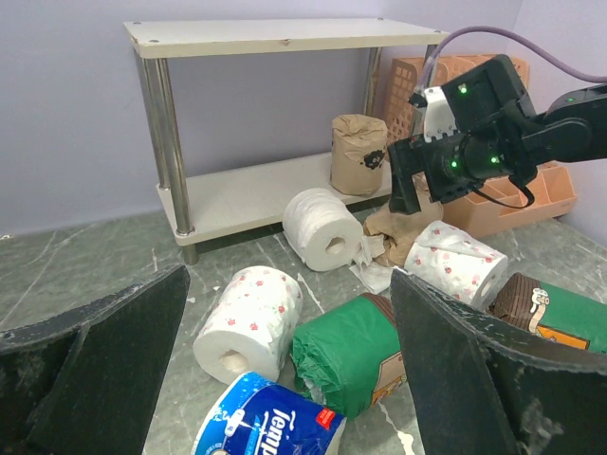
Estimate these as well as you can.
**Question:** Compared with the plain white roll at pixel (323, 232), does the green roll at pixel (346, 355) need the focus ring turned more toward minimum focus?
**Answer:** Yes

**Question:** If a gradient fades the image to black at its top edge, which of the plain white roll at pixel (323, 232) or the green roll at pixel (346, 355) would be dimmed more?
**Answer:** The plain white roll

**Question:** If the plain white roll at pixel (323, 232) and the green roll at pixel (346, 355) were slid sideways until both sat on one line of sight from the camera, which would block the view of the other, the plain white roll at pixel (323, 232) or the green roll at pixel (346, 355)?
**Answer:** The green roll

